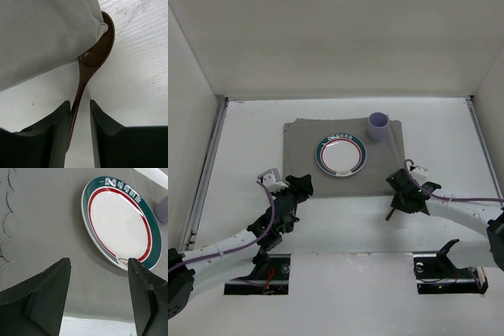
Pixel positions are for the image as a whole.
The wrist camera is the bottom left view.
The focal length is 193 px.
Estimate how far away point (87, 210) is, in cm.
32.4
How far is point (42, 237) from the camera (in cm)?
25.9
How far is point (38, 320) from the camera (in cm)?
8.1
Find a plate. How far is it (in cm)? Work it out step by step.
Position in the image: (120, 221)
Edges: (90, 180), (151, 268)
Apparent span = sqrt((151 - 90)^2 + (268 - 180)^2) = 107 px
Real span: about 19.7 cm
Depth = focal length * real span / apparent span = 193 * 19.7 / 107 = 35.5 cm
